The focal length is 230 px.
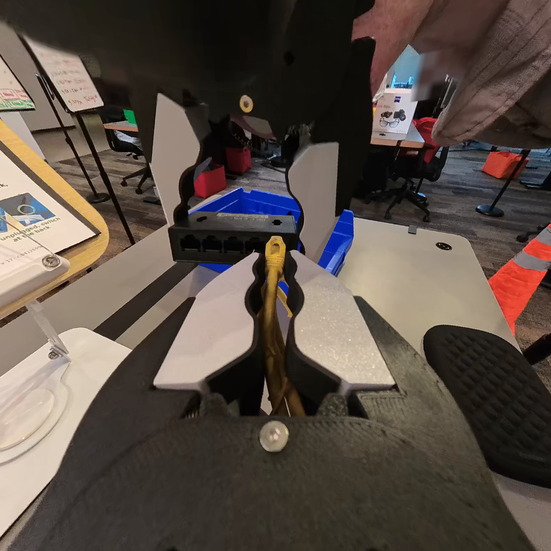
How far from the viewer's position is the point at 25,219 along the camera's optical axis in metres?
0.217

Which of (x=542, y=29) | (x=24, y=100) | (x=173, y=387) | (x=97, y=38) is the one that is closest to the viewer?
(x=97, y=38)

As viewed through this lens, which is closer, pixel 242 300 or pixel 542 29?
pixel 242 300

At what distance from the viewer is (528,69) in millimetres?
124

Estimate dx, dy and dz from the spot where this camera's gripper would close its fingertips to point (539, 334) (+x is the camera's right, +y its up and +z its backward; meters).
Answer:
(1.427, -0.331, -1.106)

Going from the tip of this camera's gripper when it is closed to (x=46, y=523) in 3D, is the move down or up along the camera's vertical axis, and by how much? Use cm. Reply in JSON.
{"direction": "down", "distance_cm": 5.5}

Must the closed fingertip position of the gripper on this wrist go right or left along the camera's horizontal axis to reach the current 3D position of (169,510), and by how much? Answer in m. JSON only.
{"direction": "left", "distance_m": 0.018}

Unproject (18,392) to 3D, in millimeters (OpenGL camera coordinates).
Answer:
(-312, -142, -281)

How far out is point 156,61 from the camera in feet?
0.117

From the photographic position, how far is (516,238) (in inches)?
78.97

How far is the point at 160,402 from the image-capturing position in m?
0.059

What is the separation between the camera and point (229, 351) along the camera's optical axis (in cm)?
7.2

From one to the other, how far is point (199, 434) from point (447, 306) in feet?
1.592

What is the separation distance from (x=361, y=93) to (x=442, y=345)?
0.358m

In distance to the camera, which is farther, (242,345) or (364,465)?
(242,345)

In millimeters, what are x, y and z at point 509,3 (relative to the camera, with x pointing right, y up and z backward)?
(116, 135, -115)

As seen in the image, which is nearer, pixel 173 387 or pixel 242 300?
pixel 173 387

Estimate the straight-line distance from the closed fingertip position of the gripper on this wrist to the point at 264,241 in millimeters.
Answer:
17

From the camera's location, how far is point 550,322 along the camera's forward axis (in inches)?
51.94

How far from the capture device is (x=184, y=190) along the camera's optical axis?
14.4 centimetres

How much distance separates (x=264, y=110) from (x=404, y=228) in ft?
2.124

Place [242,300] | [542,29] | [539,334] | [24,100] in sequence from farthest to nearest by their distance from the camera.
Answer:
[539,334] > [24,100] > [542,29] > [242,300]

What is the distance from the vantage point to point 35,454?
0.238m

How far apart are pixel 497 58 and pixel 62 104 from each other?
1643 mm

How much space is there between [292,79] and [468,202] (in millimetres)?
3463

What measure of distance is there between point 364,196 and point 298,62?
2.909 meters

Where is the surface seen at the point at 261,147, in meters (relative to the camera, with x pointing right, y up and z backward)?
(-0.249, 2.245, -4.059)
